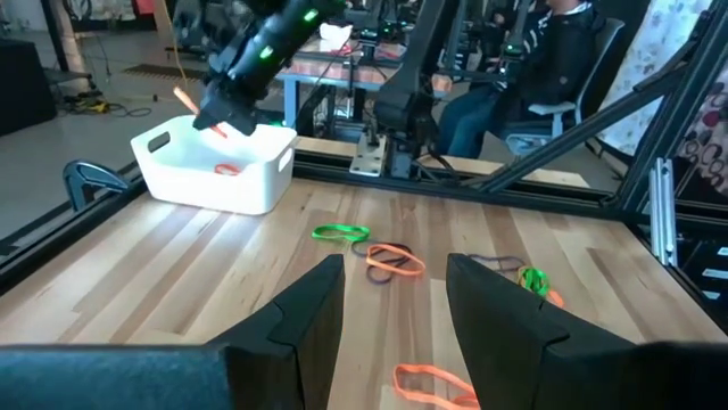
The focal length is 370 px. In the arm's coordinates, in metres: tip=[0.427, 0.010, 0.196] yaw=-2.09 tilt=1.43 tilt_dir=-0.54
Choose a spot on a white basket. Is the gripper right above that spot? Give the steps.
White basket: at (183, 180)
Spot straight below the gripper: below the image
Offset right in the image ~ -0.238 m
Offset up in the image ~ 0.354 m
Image right, in the arm's axes = (cos(yaw), sin(yaw)) = (cos(-2.09), sin(-2.09)) = (-0.496, -0.868)
Image up, in the arm's axes = (-sin(yaw), cos(yaw)) = (0.868, -0.496)
Move = offset right * image right + offset up * image up = -0.238 * (-0.496, -0.868) + 0.354 * (0.868, -0.496) = (0.425, 0.031) m
Target = tip + move = (0.427, 0.010) + (0.425, 0.031) = (0.852, 0.041) m
Length of the move = sqrt(0.425**2 + 0.031**2) = 0.426 m
Lined up (within 0.02 m)? 0.426 >= 0.02, so no
